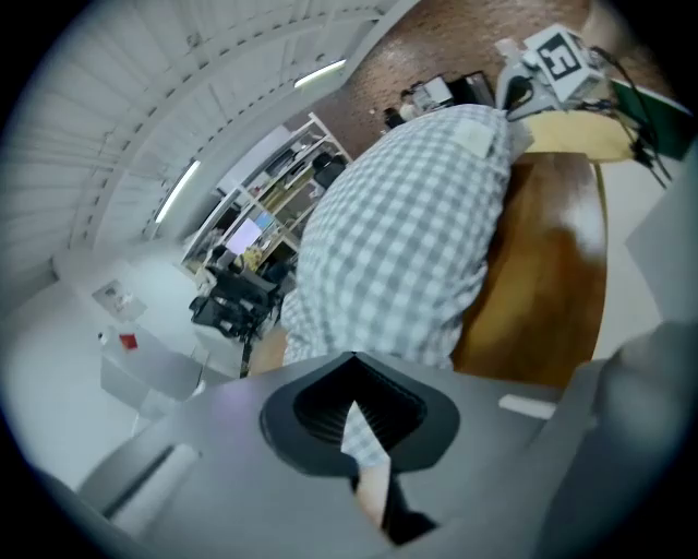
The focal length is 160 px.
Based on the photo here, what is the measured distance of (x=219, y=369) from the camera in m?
1.412

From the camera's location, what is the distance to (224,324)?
1705mm

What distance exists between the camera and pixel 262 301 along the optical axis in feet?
4.999

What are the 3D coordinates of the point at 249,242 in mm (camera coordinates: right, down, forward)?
(-1564, -409, 2285)

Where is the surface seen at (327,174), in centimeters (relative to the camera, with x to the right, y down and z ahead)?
(-30.2, -120.2, 191.1)

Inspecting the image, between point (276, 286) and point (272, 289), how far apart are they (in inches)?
2.34

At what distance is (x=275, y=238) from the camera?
200.6 centimetres

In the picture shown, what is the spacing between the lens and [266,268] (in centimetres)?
173.0

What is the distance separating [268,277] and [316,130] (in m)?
5.663

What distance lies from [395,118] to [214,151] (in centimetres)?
303.9

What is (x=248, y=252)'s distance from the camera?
5.804 feet

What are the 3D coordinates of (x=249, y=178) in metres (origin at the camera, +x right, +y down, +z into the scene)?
(-1.815, -1.615, 2.449)

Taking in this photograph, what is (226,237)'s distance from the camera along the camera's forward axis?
2442 mm

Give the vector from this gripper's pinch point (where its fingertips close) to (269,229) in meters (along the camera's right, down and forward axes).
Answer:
(-1.145, -0.608, 2.030)

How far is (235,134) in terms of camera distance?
210.5 centimetres

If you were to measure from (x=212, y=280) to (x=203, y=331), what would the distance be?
1039mm

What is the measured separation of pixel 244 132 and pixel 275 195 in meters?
1.497

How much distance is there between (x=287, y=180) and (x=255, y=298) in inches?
95.06

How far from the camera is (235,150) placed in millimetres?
2332
